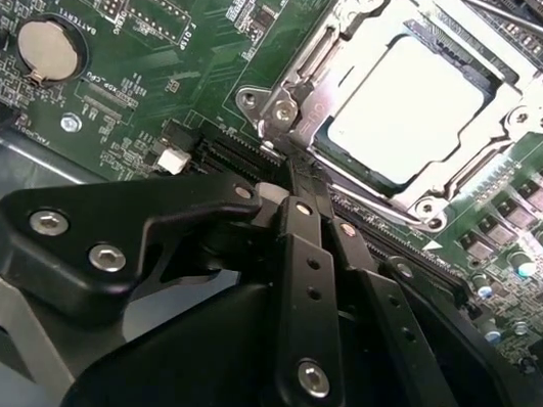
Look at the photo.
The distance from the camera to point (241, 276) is 11 cm.
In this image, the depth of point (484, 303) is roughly 20 cm.
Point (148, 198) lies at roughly 9 cm from the camera.
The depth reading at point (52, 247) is 7 cm.
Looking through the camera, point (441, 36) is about 13 cm away.
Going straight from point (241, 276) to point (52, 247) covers 5 cm.
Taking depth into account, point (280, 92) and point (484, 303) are 14 cm apart.
